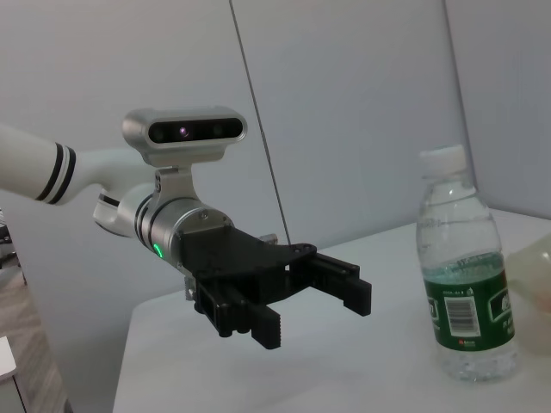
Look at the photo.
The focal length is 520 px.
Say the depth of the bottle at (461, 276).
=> 37.9 centimeters
